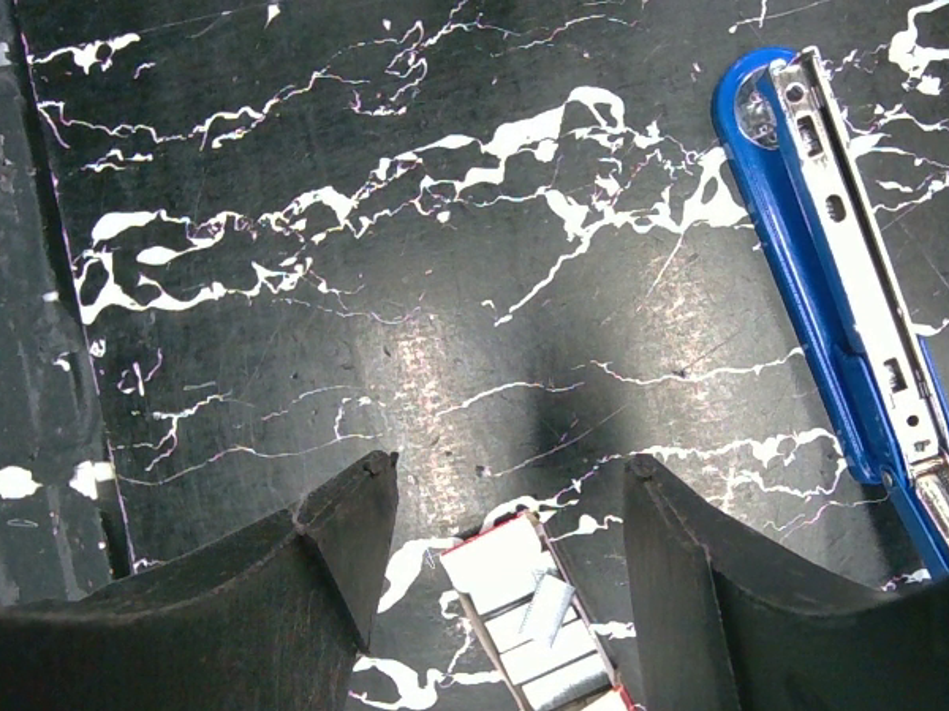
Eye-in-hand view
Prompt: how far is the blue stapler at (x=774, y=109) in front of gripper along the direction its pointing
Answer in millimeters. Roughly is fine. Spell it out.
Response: one hundred twenty millimetres

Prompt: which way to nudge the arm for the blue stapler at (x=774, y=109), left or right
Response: right

